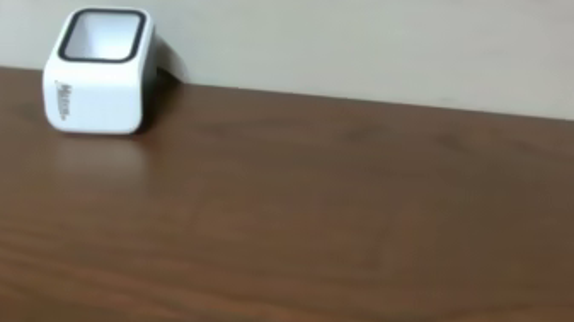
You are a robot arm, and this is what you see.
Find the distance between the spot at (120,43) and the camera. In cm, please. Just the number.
51.3

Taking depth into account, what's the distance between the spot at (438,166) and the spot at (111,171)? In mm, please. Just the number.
279

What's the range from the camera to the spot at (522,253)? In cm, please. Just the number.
38.5

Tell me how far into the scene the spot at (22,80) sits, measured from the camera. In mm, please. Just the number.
607

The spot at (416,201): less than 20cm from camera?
no

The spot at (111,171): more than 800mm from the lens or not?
no

